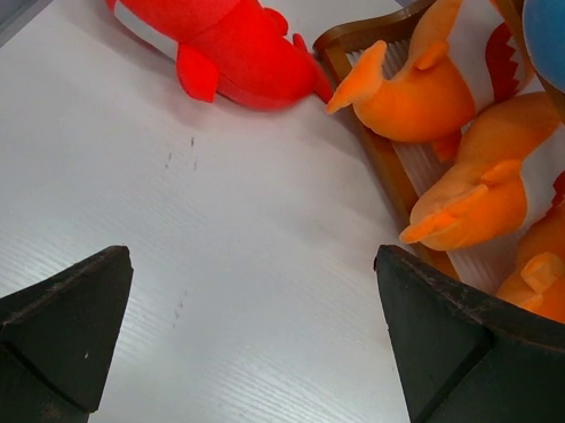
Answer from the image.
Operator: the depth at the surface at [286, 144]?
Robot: 38.7 centimetres
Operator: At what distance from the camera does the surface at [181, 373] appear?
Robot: 30.3 centimetres
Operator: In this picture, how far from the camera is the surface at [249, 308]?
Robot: 33.5 centimetres
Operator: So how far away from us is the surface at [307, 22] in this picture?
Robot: 43.4 centimetres
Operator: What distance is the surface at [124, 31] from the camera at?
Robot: 35.6 centimetres
